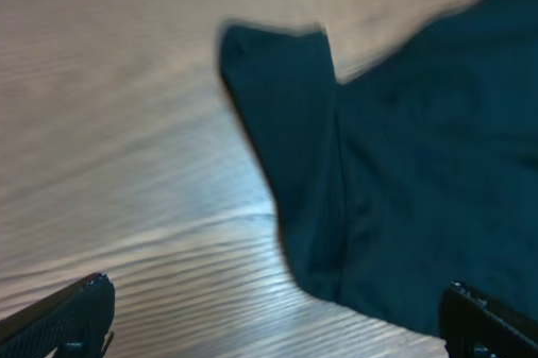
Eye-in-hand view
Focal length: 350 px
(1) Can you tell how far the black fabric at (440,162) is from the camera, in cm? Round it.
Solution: Close to 26 cm.
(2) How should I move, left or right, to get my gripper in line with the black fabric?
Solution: Right.
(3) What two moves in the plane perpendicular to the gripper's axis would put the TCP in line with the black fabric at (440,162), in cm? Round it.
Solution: The gripper should go 12 cm to the right and 3 cm down.
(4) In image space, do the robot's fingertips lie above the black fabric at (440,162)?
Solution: No.
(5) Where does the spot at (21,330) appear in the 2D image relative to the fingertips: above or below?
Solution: In the 2D image, the spot at (21,330) is below the fingertips.
